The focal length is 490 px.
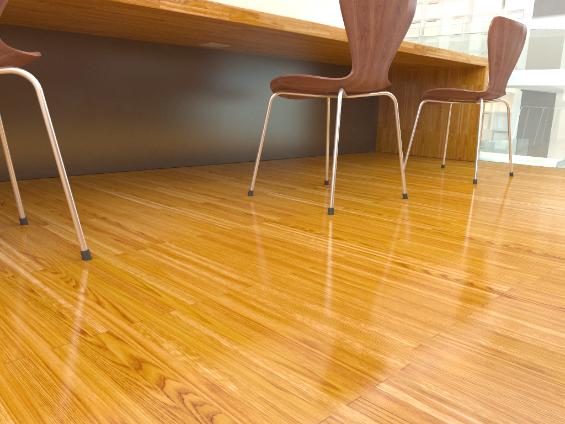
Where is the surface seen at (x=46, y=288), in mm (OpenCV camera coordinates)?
(-395, 128, 818)

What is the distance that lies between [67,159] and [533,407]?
1879mm

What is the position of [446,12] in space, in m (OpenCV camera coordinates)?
(4.29, -5.20, 12.80)

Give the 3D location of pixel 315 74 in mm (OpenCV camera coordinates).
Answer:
(194, -815, 2897)

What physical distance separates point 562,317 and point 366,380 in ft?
1.28

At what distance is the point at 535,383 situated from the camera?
0.58 metres

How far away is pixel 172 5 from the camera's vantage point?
1.38m

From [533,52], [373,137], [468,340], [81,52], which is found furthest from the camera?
[373,137]

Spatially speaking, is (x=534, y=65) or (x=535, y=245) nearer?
(x=535, y=245)

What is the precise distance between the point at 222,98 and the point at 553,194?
1544 mm

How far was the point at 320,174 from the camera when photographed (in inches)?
89.0

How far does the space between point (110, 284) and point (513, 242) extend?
933 millimetres

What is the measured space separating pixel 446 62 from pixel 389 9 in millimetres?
1334

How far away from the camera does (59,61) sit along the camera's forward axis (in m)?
1.88

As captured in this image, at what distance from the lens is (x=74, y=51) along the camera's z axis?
1911 mm

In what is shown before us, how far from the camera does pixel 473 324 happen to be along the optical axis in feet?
2.40

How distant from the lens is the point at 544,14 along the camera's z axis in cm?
895

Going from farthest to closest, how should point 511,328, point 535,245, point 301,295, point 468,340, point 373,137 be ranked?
point 373,137 > point 535,245 > point 301,295 > point 511,328 > point 468,340

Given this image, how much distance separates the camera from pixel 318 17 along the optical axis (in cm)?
1073

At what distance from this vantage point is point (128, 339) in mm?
654

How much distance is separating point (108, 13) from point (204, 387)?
1.27m

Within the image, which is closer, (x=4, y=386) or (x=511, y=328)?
(x=4, y=386)
